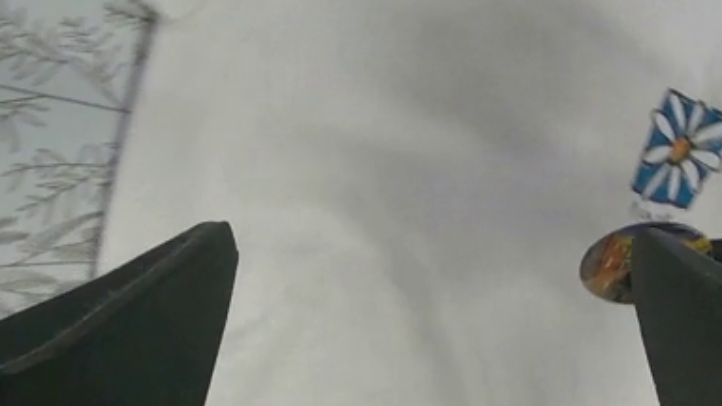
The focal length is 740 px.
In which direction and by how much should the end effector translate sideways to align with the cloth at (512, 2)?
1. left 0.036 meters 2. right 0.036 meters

2

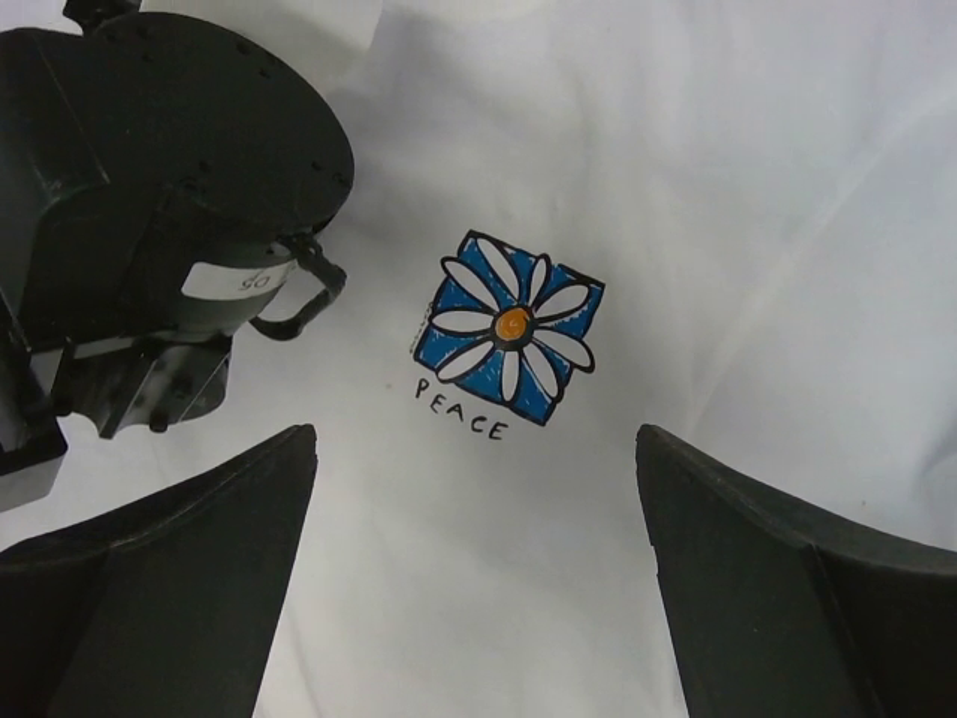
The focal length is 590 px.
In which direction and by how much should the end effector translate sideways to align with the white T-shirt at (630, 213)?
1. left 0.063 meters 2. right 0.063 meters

2

